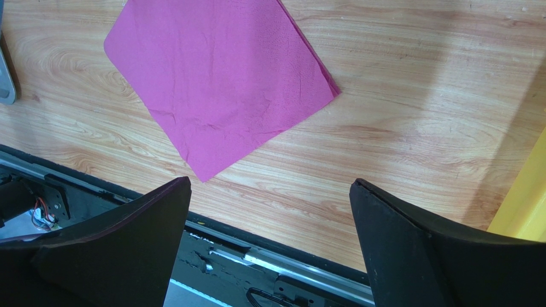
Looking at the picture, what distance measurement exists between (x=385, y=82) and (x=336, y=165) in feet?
0.287

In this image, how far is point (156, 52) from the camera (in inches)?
11.51

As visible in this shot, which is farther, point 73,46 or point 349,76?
point 73,46

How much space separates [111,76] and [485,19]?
1.230ft

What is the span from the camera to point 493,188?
8.65 inches

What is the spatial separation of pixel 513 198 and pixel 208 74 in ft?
0.896

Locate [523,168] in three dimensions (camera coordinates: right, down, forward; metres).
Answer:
(0.183, 0.012, 0.196)

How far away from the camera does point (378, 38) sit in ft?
0.688

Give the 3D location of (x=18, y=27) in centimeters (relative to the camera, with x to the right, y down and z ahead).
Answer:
(-33.9, -16.8, 36.8)

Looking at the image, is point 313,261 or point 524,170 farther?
point 313,261

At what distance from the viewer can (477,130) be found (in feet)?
0.683

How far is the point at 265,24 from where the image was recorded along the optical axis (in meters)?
0.238

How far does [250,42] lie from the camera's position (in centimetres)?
24.9

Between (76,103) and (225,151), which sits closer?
(225,151)

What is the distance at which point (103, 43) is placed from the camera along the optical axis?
0.321 meters

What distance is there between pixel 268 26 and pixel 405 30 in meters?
0.110

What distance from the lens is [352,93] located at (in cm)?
23.4
